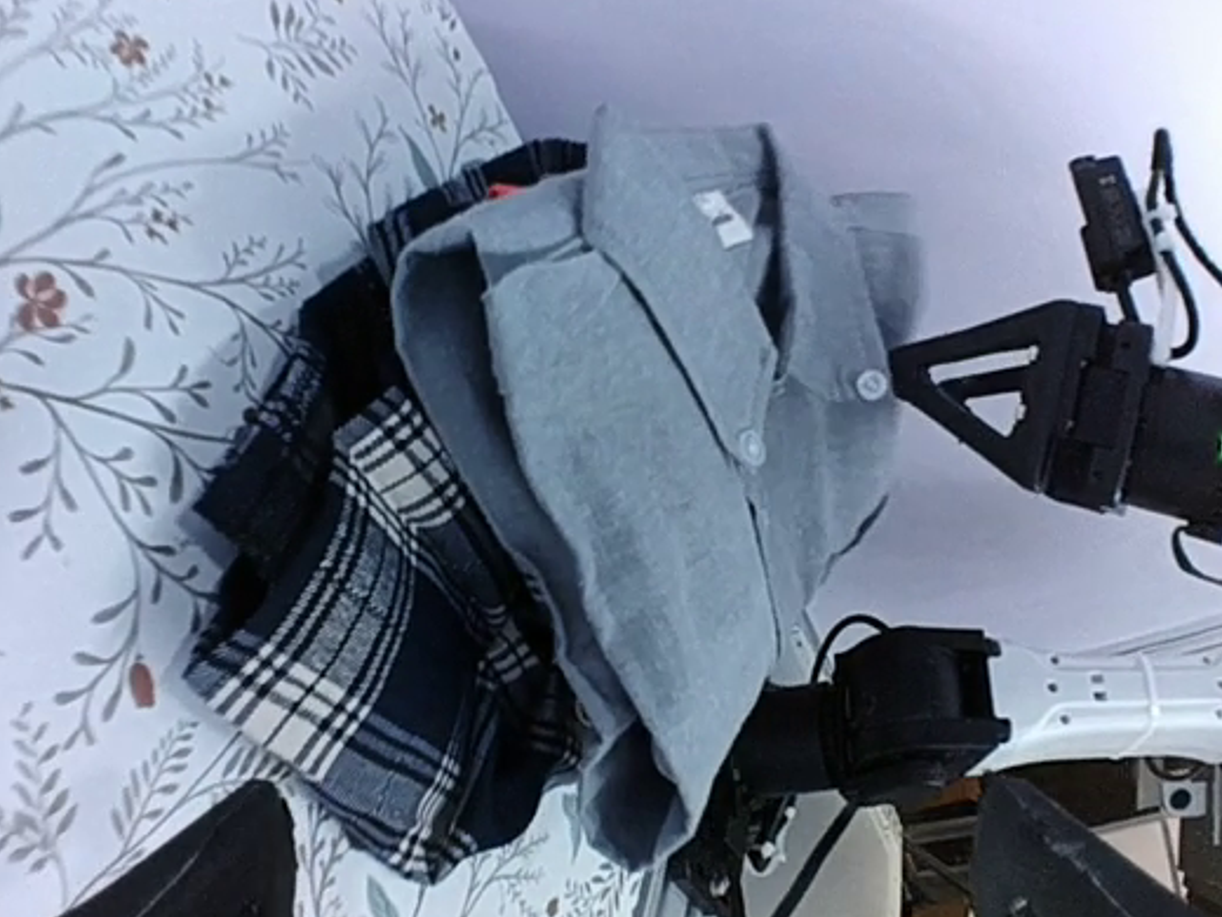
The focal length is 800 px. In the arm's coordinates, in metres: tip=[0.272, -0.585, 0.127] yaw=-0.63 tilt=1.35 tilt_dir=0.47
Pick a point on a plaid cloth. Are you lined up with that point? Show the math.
Plaid cloth: pixel (374, 645)
Where the gripper would land if lowered straight down: (129, 811)
Gap right in the image: about 0.039 m
Gap up in the image: about 0.052 m
Image right, in the arm's axes = (cos(yaw), sin(yaw)) = (cos(-0.63), sin(-0.63)) = (0.808, -0.589)
Image up, in the arm's axes = (-sin(yaw), cos(yaw)) = (0.589, 0.808)
Move = gap right * image right + gap up * image up = 0.039 * (0.808, -0.589) + 0.052 * (0.589, 0.808) = (0.062, 0.019) m
Target = tip + move = (0.272, -0.585) + (0.062, 0.019) = (0.334, -0.566) m
Distance to move = sqrt(0.062^2 + 0.019^2) = 0.065 m
Lined up (within 0.02 m)? 0.065 >= 0.02, so no
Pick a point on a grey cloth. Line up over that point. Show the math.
Grey cloth: pixel (647, 339)
Where the gripper would land if lowered straight down: (129, 811)
Gap right in the image: about 0.054 m
Gap up in the image: about 0.133 m
Image right, in the arm's axes = (cos(yaw), sin(yaw)) = (cos(-0.63), sin(-0.63)) = (0.808, -0.589)
Image up, in the arm's axes = (-sin(yaw), cos(yaw)) = (0.589, 0.808)
Move = gap right * image right + gap up * image up = 0.054 * (0.808, -0.589) + 0.133 * (0.589, 0.808) = (0.122, 0.076) m
Target = tip + move = (0.272, -0.585) + (0.122, 0.076) = (0.394, -0.509) m
Distance to move = sqrt(0.122^2 + 0.076^2) = 0.144 m
Lined up before moving (within 0.02 m)? 0.144 >= 0.02, so no
